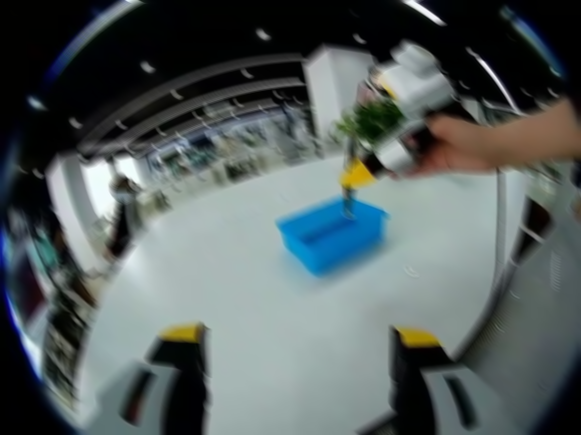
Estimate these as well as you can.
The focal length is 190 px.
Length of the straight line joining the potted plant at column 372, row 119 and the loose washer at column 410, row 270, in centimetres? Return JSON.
{"result_cm": 58.8}
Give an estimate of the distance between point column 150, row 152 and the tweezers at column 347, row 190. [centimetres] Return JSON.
{"result_cm": 634.1}
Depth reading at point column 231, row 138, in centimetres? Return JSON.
{"result_cm": 454.5}
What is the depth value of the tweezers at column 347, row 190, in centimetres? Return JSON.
{"result_cm": 24.5}
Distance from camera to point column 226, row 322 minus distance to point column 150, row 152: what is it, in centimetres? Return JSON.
{"result_cm": -374.4}
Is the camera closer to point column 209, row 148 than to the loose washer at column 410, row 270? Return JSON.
{"result": false}
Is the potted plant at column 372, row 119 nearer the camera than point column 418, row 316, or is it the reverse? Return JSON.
{"result": "point column 418, row 316"}
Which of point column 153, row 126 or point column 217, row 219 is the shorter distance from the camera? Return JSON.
{"result": "point column 217, row 219"}
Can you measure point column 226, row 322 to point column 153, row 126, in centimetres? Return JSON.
{"result_cm": 576.0}
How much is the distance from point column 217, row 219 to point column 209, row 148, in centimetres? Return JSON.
{"result_cm": 504.8}
